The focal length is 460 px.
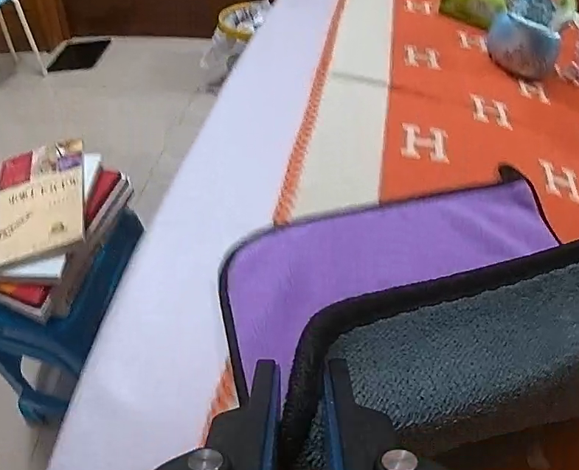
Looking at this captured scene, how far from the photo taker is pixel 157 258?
32.5cm

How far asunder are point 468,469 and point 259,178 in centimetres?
27.3

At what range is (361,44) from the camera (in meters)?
0.532

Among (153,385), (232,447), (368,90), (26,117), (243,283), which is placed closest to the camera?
(232,447)

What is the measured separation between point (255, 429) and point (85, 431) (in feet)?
0.698

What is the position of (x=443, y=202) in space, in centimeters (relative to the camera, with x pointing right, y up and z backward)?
(12.8, 2.8, -36.4)

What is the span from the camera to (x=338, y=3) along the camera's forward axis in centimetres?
61.4

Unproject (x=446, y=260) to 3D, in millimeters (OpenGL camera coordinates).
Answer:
(118, -18, -327)

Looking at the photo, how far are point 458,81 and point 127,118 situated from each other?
1.396 m

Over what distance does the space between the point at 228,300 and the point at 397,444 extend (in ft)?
0.745

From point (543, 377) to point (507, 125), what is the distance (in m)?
0.398

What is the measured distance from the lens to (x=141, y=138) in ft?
5.016

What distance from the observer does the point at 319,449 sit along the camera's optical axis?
4.35 inches

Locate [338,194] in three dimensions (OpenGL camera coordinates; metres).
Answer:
(0.040, 0.033, -0.370)

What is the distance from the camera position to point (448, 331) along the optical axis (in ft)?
0.414

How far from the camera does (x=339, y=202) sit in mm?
365

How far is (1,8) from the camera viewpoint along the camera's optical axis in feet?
5.559

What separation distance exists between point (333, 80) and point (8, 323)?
0.556 metres

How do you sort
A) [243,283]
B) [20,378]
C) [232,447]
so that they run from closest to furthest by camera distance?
1. [232,447]
2. [243,283]
3. [20,378]

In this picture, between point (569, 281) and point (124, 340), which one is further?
point (124, 340)

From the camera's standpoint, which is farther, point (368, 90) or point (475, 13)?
point (475, 13)

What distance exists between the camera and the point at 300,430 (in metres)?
0.108

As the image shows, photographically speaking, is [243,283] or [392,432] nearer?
[392,432]
